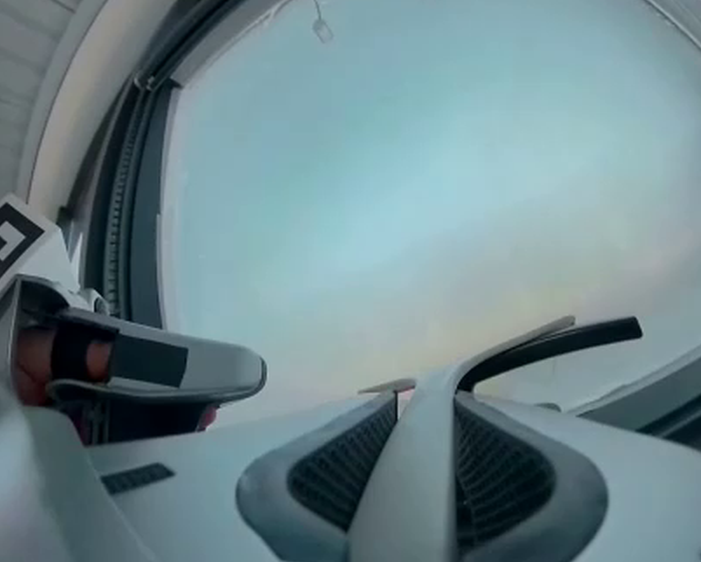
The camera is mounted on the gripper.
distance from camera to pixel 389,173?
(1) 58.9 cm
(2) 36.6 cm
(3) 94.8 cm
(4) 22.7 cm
4
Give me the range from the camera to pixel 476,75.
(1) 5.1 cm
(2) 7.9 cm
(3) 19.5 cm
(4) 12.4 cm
3
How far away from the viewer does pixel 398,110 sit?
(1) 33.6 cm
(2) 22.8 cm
2
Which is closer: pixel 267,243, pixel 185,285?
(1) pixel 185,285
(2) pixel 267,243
2
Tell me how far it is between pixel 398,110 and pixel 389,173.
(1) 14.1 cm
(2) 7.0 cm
2
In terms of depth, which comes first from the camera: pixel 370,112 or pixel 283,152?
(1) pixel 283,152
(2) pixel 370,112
2
